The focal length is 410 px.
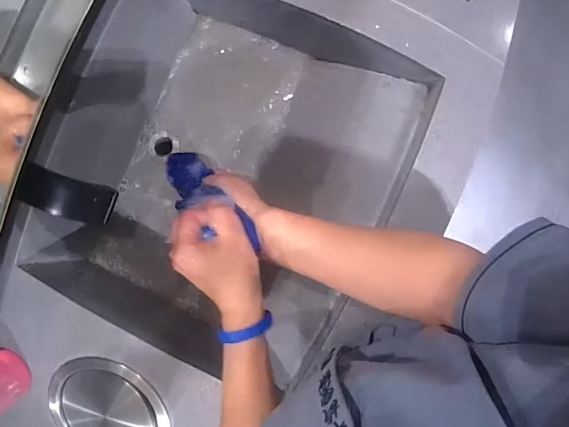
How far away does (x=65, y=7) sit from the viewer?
494 mm

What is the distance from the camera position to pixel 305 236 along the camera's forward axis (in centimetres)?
41.1

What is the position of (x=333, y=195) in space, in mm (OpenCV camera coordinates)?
(71, -26, 601)

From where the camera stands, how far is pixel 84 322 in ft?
1.705

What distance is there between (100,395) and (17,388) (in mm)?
143

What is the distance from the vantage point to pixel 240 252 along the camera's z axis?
1.268 feet

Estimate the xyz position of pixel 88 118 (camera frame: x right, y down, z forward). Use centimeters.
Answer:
(-27.9, -14.0, 53.8)

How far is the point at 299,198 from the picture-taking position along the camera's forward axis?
0.633 meters

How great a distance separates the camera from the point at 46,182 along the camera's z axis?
1.214ft

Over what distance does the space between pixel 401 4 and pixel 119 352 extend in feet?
2.014

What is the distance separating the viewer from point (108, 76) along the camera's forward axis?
1.762 feet

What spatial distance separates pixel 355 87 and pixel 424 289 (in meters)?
0.385

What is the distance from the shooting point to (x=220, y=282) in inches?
15.08

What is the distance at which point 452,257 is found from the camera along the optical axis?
13.25 inches

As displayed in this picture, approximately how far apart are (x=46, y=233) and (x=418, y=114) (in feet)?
1.890

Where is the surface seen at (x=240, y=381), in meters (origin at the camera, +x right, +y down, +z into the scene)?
(-0.037, 0.159, 0.368)
